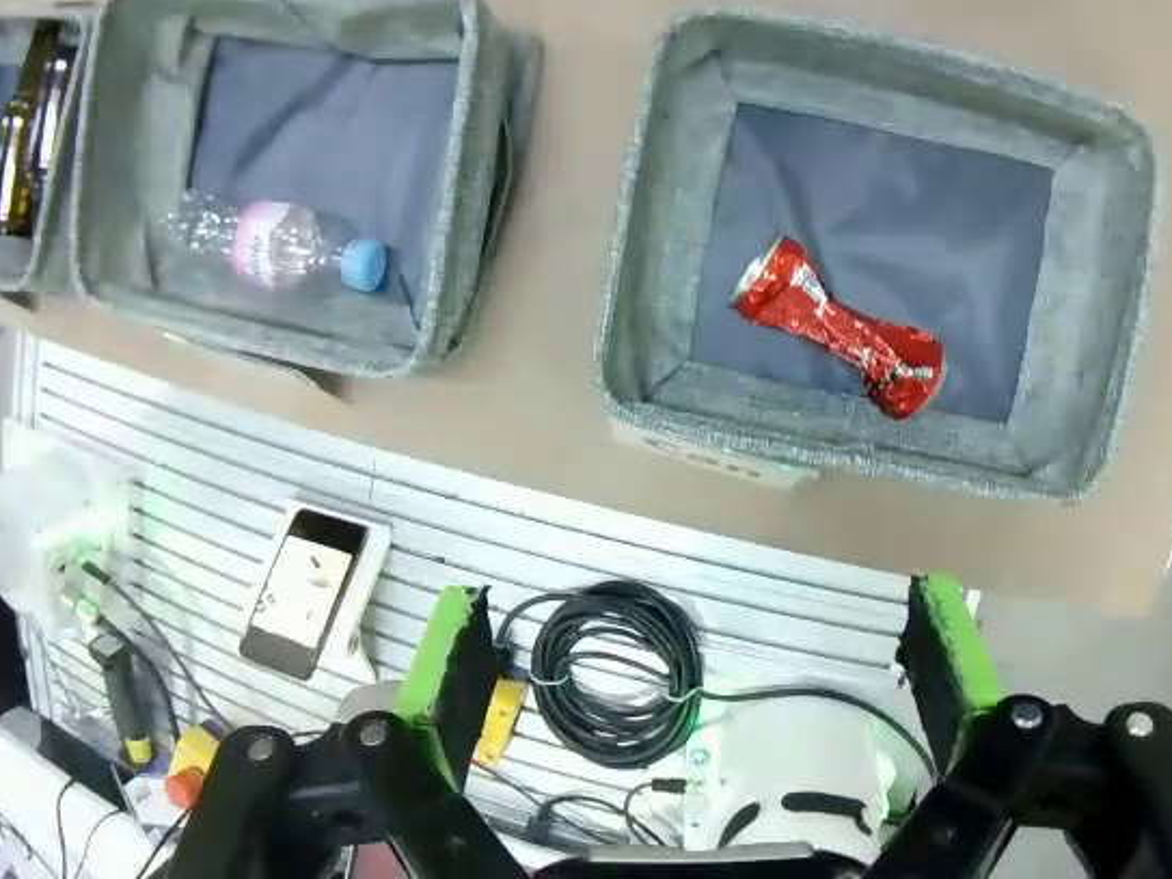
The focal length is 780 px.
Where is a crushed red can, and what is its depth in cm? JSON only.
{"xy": [780, 294], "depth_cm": 41.0}
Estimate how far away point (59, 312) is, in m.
0.51
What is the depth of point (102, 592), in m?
0.64
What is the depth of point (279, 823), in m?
0.08
